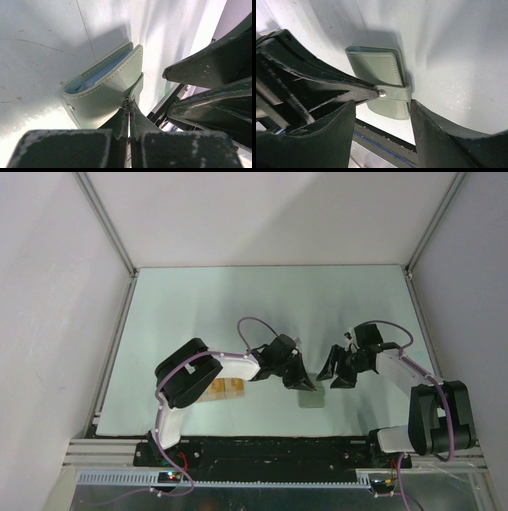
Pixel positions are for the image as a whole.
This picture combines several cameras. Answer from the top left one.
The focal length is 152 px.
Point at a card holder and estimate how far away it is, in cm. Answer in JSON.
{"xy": [100, 96], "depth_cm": 11.8}
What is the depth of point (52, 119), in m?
0.110
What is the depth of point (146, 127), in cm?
8.2
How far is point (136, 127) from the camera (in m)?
0.081
